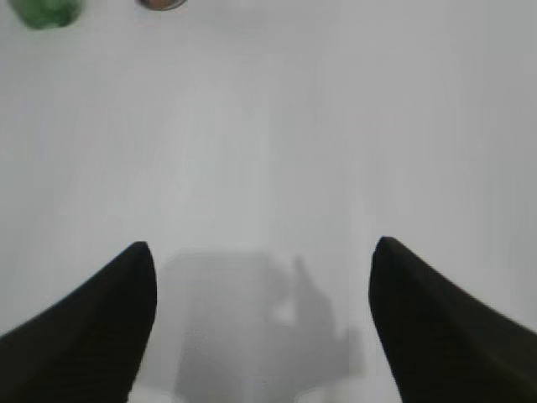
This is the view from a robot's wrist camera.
Query: What planar nudge makes the fingers point straight at the green bottle at [39, 14]? (in cm) Number only. Count right and down as positive.
Result: -21.0, -5.8
Query: How far does the hand need to go straight ahead to be even with the green bottle at [39, 14]? (in cm) Number only.
Result: 33.5
